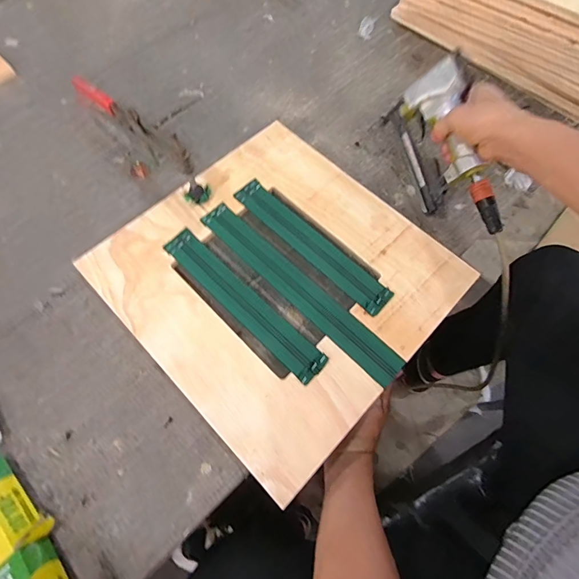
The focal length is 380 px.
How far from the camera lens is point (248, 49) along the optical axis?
77.0 cm

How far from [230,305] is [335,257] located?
6.54 inches

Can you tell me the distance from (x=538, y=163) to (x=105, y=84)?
732mm

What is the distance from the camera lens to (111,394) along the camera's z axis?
1.656ft

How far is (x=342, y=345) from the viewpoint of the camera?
0.51 m

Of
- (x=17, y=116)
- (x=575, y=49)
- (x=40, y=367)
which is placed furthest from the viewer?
(x=17, y=116)

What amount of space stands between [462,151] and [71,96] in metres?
0.69

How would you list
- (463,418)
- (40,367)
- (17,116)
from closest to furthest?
(40,367) → (17,116) → (463,418)

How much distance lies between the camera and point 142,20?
799 mm

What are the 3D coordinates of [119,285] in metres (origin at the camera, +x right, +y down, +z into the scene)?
(-0.243, -0.006, 0.549)

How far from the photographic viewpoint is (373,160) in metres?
0.64

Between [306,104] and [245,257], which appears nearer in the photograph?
[245,257]

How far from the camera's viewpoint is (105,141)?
26.52 inches

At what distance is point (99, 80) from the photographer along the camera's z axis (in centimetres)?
72.4

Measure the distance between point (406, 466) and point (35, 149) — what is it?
1021mm

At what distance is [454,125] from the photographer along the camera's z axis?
51.3cm

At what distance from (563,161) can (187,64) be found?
675 millimetres

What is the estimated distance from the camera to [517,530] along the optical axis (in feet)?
1.22

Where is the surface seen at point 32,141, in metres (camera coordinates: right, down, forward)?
(-0.445, -0.256, 0.667)

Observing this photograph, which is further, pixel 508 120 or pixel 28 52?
pixel 28 52

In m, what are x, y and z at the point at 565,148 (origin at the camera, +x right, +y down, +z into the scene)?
(0.297, -0.151, 0.413)

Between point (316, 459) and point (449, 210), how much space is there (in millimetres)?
417
